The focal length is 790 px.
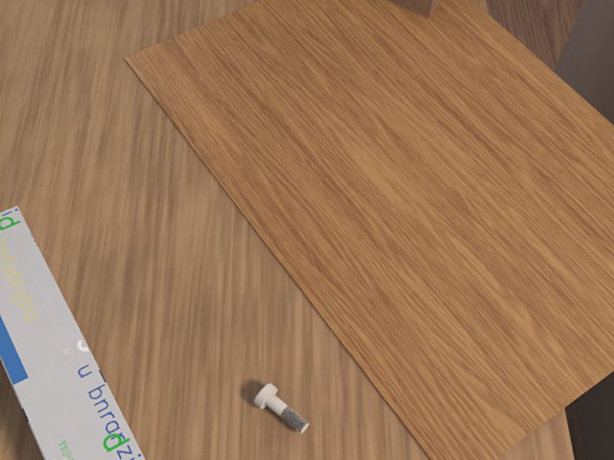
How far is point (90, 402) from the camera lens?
431mm

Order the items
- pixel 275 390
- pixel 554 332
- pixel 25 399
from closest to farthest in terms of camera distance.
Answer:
pixel 25 399, pixel 275 390, pixel 554 332

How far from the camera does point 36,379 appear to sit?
436mm

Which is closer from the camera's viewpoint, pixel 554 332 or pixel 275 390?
pixel 275 390

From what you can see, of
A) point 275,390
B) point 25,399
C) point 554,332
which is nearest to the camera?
point 25,399

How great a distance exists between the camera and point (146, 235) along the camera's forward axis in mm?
533

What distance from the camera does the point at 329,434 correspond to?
0.465 meters

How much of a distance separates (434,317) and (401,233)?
0.066 meters

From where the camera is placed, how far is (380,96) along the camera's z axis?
0.609m

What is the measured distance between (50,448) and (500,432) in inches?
10.05

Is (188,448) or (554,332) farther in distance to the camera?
(554,332)

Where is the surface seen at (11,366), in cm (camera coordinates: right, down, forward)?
(-16.5, 7.6, 44.0)

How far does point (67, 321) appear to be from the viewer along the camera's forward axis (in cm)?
45.6

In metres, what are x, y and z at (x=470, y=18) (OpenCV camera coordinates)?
(0.138, -0.178, 0.663)

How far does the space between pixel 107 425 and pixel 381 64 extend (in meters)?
0.355

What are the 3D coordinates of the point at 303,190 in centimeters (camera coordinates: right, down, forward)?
(-0.2, -2.8, 55.7)

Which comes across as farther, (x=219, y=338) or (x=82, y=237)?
(x=82, y=237)

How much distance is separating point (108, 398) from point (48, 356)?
0.143 ft

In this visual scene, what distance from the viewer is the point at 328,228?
541 millimetres

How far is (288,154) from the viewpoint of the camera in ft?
1.884

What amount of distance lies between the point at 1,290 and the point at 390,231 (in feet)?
0.825

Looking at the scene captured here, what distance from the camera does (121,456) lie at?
0.416 meters

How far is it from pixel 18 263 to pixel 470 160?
32.0 cm
